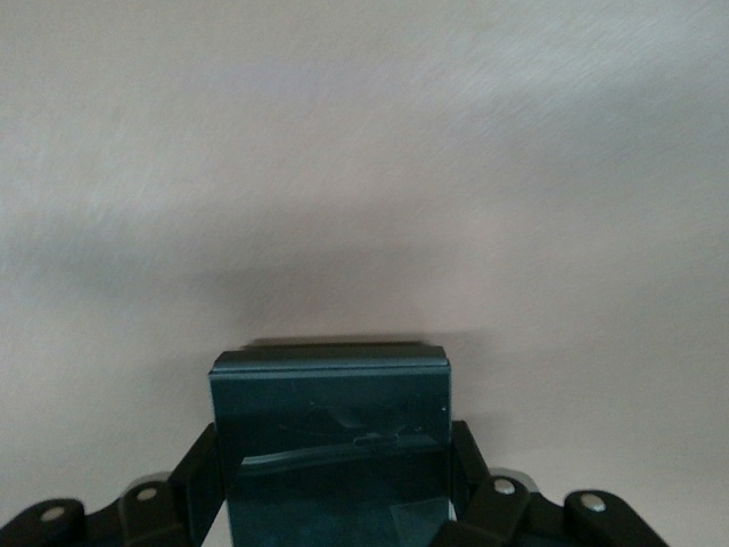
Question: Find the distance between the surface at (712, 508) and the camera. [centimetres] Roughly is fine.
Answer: 16 centimetres.

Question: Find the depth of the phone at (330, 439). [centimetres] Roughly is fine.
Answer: Maybe 13 centimetres.

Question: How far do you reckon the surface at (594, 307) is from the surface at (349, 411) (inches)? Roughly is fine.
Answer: I'd say 3 inches.

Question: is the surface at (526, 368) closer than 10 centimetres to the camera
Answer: No

